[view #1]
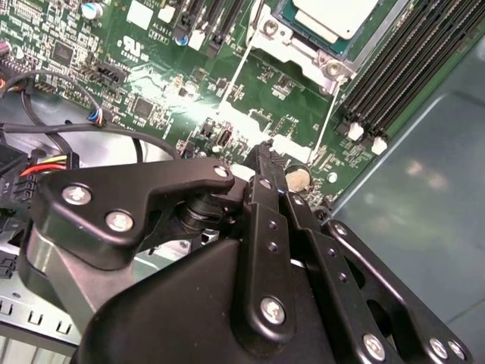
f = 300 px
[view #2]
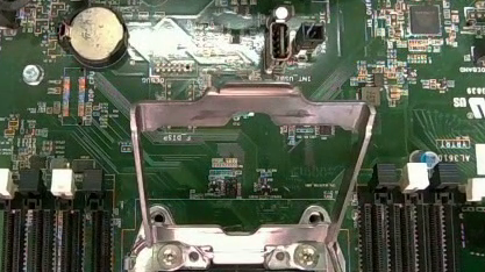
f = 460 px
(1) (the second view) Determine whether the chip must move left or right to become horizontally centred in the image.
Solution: left
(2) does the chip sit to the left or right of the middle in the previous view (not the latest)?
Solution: left
